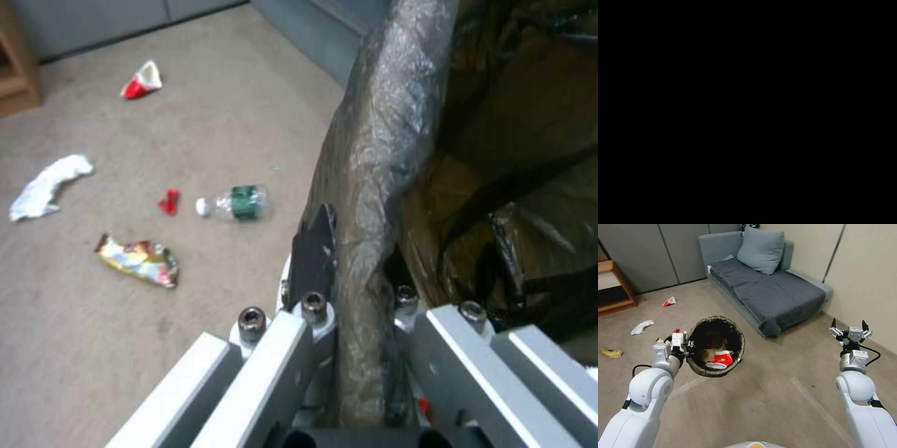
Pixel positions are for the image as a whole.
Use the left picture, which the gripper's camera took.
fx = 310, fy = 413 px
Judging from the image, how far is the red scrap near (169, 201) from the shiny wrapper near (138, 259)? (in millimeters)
148 mm
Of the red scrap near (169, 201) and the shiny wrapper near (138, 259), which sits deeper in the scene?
The red scrap
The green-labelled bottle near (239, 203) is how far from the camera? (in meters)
0.683 m
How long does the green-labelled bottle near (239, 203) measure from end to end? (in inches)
7.0 in
